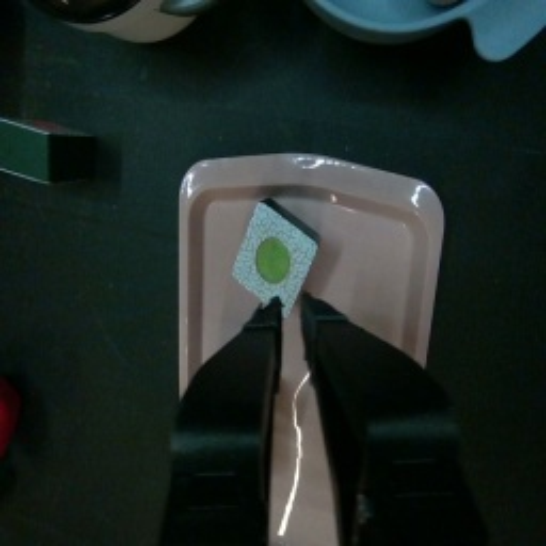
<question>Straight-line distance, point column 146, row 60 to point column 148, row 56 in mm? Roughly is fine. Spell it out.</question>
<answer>Two millimetres</answer>
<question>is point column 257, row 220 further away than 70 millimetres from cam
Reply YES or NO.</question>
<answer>YES</answer>
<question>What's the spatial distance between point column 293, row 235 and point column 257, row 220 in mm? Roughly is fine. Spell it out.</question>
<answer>Nineteen millimetres</answer>
